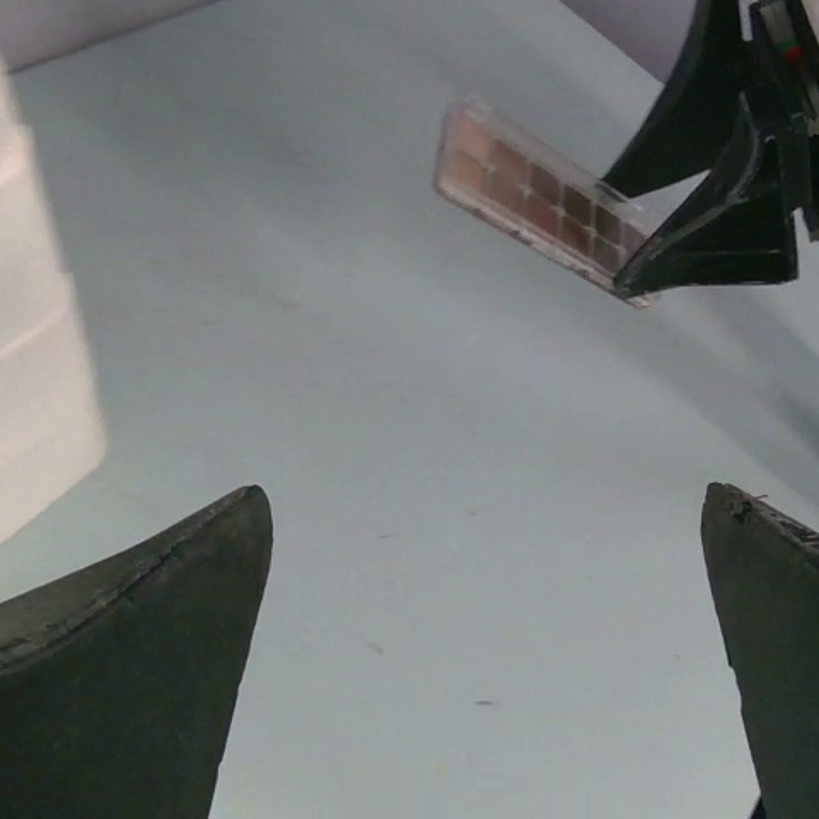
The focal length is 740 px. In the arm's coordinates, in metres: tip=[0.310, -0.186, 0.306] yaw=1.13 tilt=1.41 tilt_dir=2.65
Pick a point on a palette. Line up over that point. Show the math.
Palette: at (502, 174)
Where the gripper would land: (328, 707)
Gap right in the picture ≈ 0.034 m
Gap up in the picture ≈ 0.195 m
Picture right, in the arm's axes = (cos(yaw), sin(yaw)) = (cos(1.13), sin(1.13)) = (0.427, 0.904)
Picture up, in the arm's axes = (-sin(yaw), cos(yaw)) = (-0.904, 0.427)
Move = gap right × picture right + gap up × picture up = 0.034 × (0.427, 0.904) + 0.195 × (-0.904, 0.427) = (-0.162, 0.114) m
New position = tip + move = (0.310, -0.186) + (-0.162, 0.114) = (0.148, -0.072) m
Length of the move = √((-0.162)² + 0.114²) = 0.198 m
Lined up already (within 0.02 m)? 0.198 ≥ 0.02, so no
